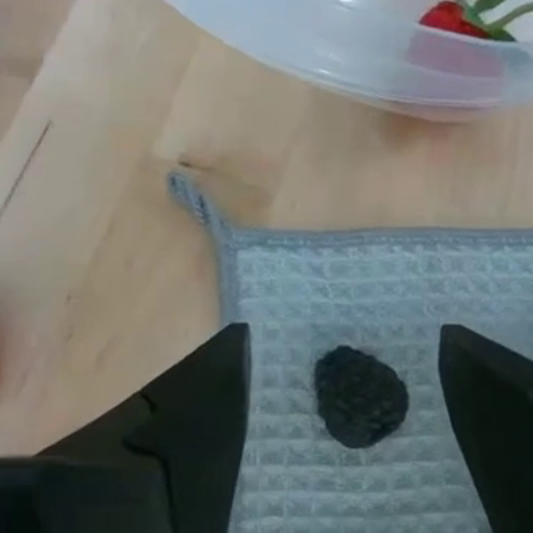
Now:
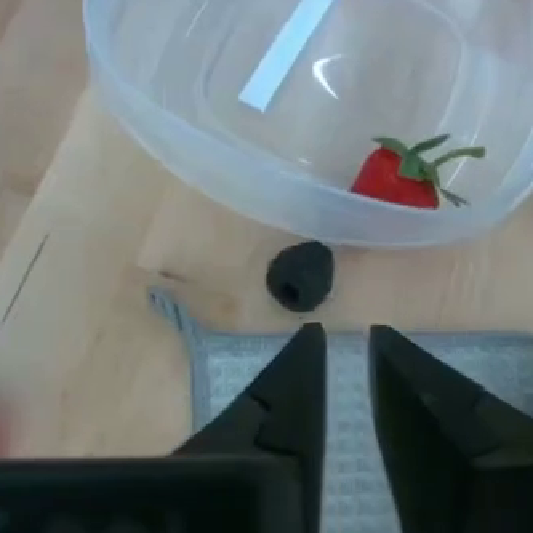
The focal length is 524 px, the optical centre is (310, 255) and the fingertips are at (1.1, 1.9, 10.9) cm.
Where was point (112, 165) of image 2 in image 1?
[124, 43]
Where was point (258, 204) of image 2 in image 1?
[309, 57]
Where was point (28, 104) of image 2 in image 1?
out of view
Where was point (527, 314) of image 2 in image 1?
out of view
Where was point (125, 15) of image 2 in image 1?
out of view
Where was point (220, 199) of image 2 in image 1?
[261, 58]
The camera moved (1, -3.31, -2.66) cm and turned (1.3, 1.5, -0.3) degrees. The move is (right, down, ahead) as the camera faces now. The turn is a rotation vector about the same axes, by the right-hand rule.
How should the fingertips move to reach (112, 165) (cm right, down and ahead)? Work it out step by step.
Match in image 1: (124, 43)
Lens distortion: small
Corrected for the turn = (124, 43) rotated by (-1.3, -1.5, 0.3) degrees = (111, 54)
Parallax in y = 54 − 165 = -111 px
Pixels from centre = 54 − 255 = -201 px
Depth = (focal length × move down − pixels from centre × move ahead) / parallax = (524 × (-3.31) − (-201) × (-2.66)) / (-111) = (-1734.44 − 534.66) / (-111) = -2269.1 / (-111) = 20.4 cm
Right of the camera = (x − centre x) × depth / focal length = (112 − 310) × 20.4 / 524 = -7.7 cm
Down from the camera = (y − centre y) × depth / focal length = (165 − 255) × 20.4 / 524 = -3.5 cm
Offset = (right, down, depth) − fingertips = (-7.7, -3.5, 20.4) − (1.1, 1.9, 10.9) = (-8.8, -5.4, 9.5) cm
Between the fingers? no
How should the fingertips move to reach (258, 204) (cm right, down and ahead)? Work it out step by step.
Match in image 1: (309, 57)
Lens distortion: small
Corrected for the turn = (309, 57) rotated by (-1.3, -1.5, 0.3) degrees = (296, 70)
Parallax in y = 70 − 204 = -134 px
Pixels from centre = 70 − 255 = -185 px
Depth = (focal length × move down − pixels from centre × move ahead) / parallax = (524 × (-3.31) − (-185) × (-2.66)) / (-134) = (-1734.44 − 492.1) / (-134) = -2226.54 / (-134) = 16.6 cm
Right of the camera = (x − centre x) × depth / focal length = (258 − 310) × 16.6 / 524 = -1.6 cm
Down from the camera = (y − centre y) × depth / focal length = (204 − 255) × 16.6 / 524 = -1.6 cm
Offset = (right, down, depth) − fingertips = (-1.6, -1.6, 16.6) − (1.1, 1.9, 10.9) = (-2.7, -3.5, 5.7) cm
Between the fingers? no
